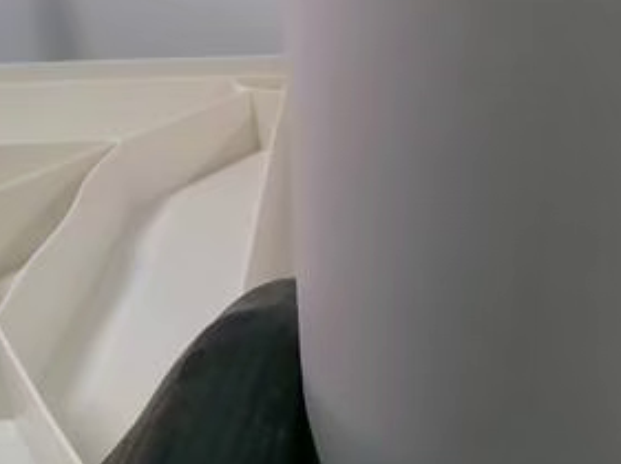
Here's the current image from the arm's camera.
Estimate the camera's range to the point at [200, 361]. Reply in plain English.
Relative to the camera, the point at [200, 361] sits at a depth of 6.8 cm.
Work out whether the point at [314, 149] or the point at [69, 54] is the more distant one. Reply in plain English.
Measured from the camera, the farther of the point at [314, 149] and the point at [69, 54] is the point at [69, 54].
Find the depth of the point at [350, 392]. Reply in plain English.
In camera coordinates, the point at [350, 392] has a depth of 6.3 cm.
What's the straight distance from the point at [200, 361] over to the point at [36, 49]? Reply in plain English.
The point at [200, 361] and the point at [36, 49] sit about 73.5 cm from each other.
